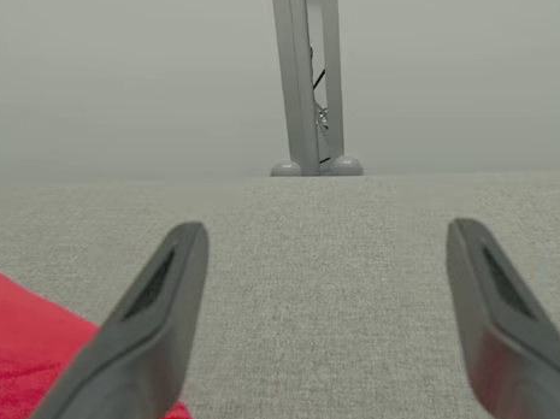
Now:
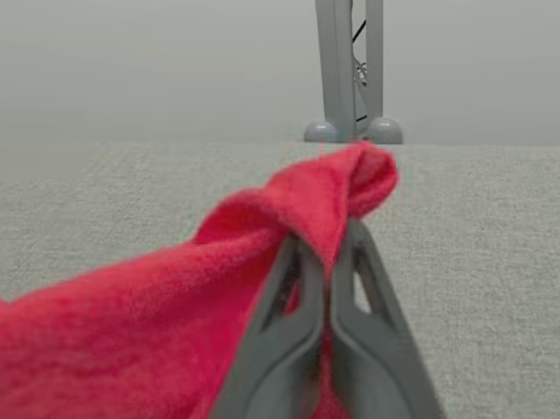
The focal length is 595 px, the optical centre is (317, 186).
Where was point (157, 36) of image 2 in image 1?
[131, 86]
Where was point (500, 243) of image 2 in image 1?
[444, 251]
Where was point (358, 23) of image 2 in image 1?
[318, 71]
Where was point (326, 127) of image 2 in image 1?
[292, 165]
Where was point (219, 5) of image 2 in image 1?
[189, 56]
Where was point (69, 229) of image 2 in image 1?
[64, 255]
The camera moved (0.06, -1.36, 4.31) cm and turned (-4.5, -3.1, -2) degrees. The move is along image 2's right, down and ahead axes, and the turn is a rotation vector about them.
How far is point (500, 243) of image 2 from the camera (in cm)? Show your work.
In image 1: (444, 251)
Lens distortion: small
Corrected for the turn = (444, 251) rotated by (4.5, 3.1, 2) degrees = (476, 210)
Disparity in y = 210 - 243 = -33 px
Pixels from centre = 210 - 186 = 24 px
Depth = (focal length · move down - pixels from centre · move ahead) / disparity = (595 · (-1.36) - 24 · 4.31) / (-33) = (-809.2 - 103.44) / (-33) = -912.64 / (-33) = 27.7 cm
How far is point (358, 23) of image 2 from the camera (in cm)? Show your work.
In image 1: (318, 71)
Lens distortion: small
Corrected for the turn = (318, 71) rotated by (4.5, 3.1, 2) degrees = (355, 22)
Disparity in x = 355 - 358 = -3 px, too small to triangulate
Depth by eye ≈ 61.9 cm
